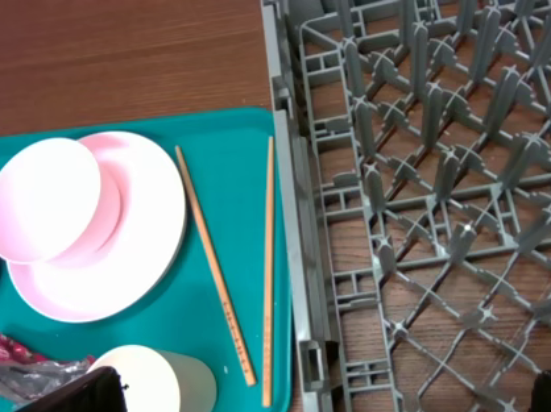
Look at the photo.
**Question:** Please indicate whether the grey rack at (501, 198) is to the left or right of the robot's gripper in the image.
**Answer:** Right

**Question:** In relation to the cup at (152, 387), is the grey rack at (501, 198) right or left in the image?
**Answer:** Right

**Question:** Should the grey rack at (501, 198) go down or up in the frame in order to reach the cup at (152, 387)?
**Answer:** Down

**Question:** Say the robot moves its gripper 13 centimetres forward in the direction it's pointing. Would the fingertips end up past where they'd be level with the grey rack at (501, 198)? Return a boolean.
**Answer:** False

